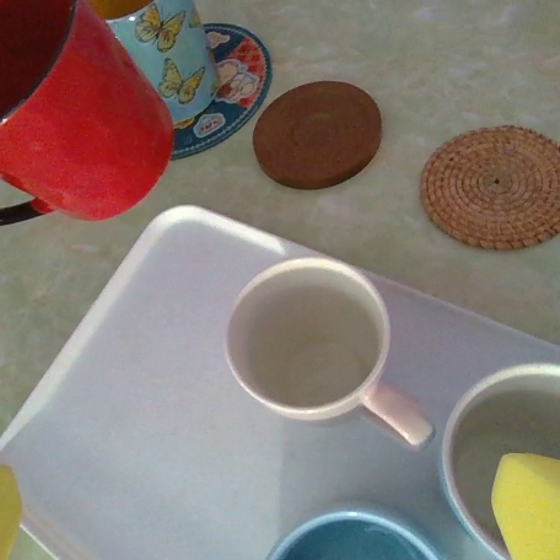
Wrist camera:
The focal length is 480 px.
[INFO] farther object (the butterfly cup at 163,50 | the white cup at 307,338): the butterfly cup
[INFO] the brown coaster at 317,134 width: 10.9 cm
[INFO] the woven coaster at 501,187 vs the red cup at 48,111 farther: the woven coaster
